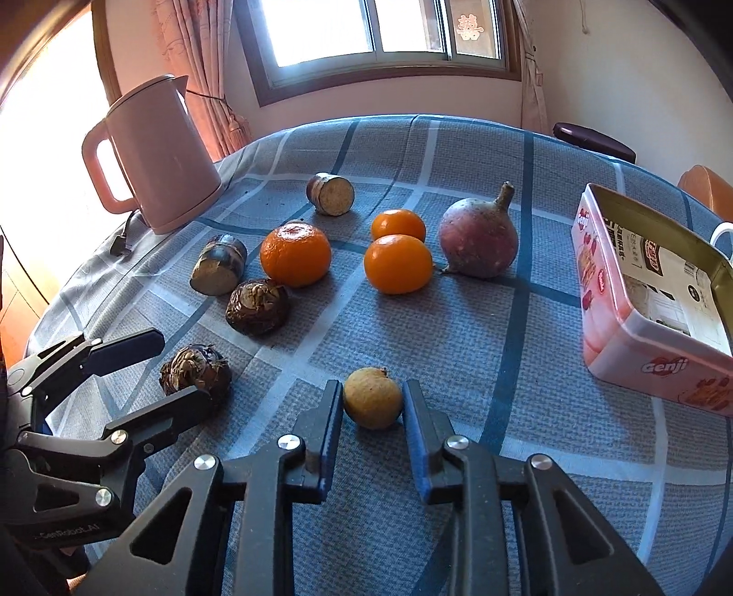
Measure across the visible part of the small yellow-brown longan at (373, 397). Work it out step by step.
Actual span ≈ 2.7 cm
Endpoints: (373, 366), (373, 430)
Apparent span = 430 - 366 = 64 px
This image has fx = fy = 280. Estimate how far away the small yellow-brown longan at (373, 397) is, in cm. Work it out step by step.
Depth = focal length × actual span / apparent span = 280 × 2.7 / 64 = 11.8 cm
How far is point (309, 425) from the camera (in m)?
0.089
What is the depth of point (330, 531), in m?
0.090
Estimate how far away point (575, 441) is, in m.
0.095
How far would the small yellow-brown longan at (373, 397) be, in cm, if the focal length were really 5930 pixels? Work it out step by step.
Depth = focal length × actual span / apparent span = 5930 × 2.7 / 64 = 250.2 cm
